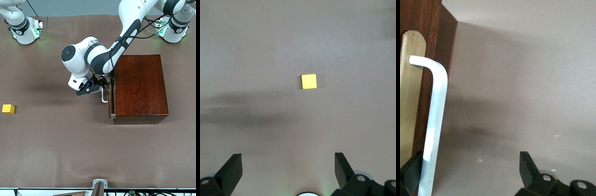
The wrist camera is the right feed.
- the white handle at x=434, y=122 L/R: Left
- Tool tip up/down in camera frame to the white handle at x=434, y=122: Up
